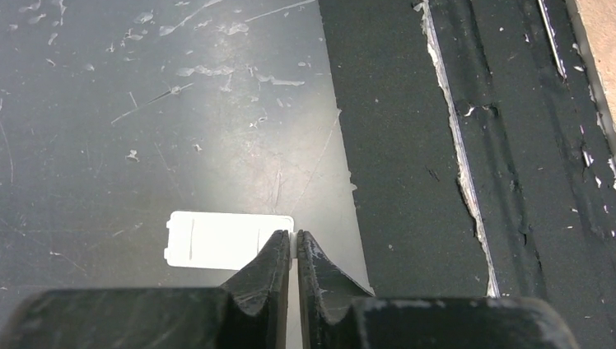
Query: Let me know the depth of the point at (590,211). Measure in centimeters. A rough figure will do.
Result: 15
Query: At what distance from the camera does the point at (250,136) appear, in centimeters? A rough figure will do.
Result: 16
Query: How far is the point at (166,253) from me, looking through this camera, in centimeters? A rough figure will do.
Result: 16
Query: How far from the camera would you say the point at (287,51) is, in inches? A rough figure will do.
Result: 7
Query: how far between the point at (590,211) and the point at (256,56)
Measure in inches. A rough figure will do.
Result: 6
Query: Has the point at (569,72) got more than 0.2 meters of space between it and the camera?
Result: no
